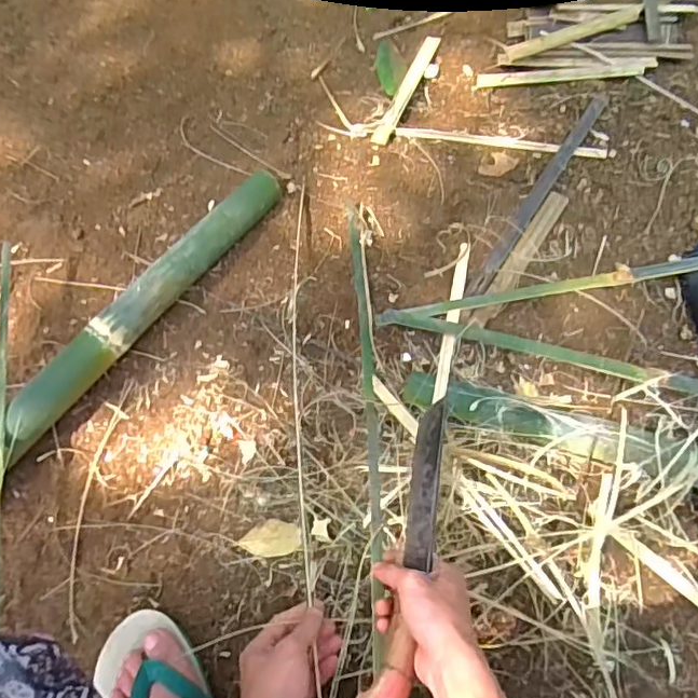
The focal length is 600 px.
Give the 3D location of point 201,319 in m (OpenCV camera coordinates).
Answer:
(-0.205, -0.040, 0.833)

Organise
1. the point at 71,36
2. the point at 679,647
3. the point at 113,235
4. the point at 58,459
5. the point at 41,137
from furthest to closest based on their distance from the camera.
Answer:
the point at 71,36, the point at 41,137, the point at 113,235, the point at 58,459, the point at 679,647

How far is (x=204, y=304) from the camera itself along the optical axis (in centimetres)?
84.2

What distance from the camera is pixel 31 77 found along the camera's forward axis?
1084mm

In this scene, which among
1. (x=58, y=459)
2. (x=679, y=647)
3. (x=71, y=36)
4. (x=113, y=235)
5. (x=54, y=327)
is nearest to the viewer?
(x=679, y=647)

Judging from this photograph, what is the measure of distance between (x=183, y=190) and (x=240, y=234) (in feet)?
0.523

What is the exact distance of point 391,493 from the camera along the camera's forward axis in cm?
69.2

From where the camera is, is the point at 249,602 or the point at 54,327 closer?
the point at 249,602

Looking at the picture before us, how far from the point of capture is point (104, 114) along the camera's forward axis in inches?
40.57

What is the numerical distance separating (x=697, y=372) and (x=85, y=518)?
80.4 cm

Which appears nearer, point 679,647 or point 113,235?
point 679,647

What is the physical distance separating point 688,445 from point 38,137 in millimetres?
1065

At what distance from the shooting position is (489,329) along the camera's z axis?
834mm

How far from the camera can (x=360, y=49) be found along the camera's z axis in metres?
1.073

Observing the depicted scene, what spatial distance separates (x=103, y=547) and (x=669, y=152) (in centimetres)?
97.8

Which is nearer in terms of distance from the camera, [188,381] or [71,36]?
[188,381]

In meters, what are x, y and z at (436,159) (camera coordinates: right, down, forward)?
(0.136, -0.297, 0.939)

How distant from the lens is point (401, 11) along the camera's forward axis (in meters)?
1.086

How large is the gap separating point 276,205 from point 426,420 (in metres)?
0.419

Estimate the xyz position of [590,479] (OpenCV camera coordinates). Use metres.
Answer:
(0.289, 0.156, 0.723)

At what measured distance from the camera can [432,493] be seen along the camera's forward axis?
24.67 inches

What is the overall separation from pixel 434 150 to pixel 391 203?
4.75 inches

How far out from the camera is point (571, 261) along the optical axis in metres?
0.872
